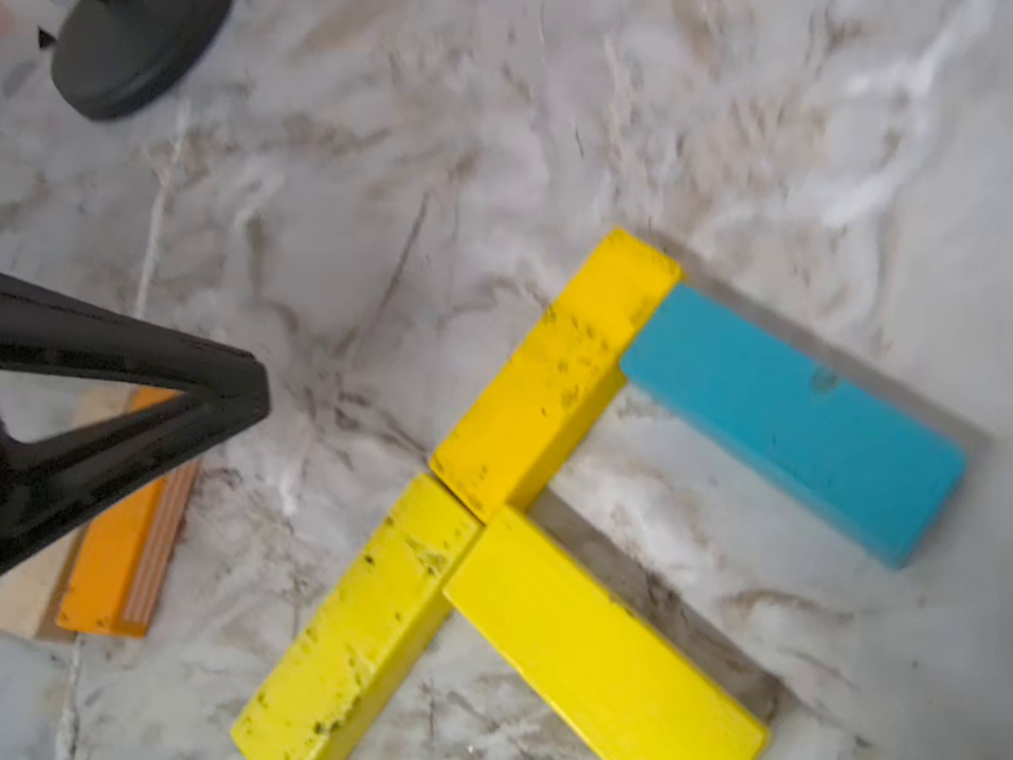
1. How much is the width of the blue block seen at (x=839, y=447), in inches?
~1.2 inches
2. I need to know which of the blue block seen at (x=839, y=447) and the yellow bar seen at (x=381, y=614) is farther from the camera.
the yellow bar
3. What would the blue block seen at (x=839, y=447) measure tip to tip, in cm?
~8.8 centimetres
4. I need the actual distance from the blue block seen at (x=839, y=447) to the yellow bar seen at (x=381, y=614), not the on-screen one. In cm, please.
~13.2 centimetres
